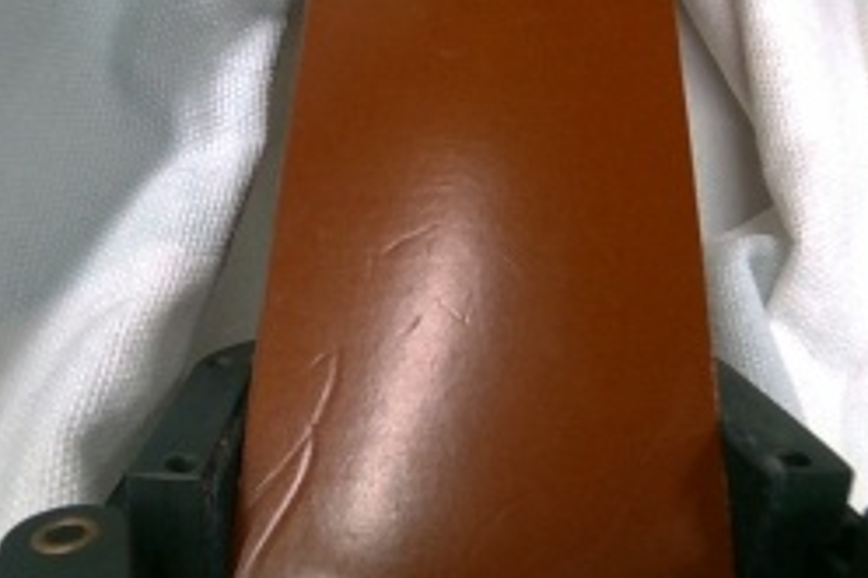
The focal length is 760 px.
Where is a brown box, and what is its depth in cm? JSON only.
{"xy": [491, 250], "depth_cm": 8.4}
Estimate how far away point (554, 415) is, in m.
0.08
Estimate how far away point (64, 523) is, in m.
0.07
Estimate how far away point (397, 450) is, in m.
0.08
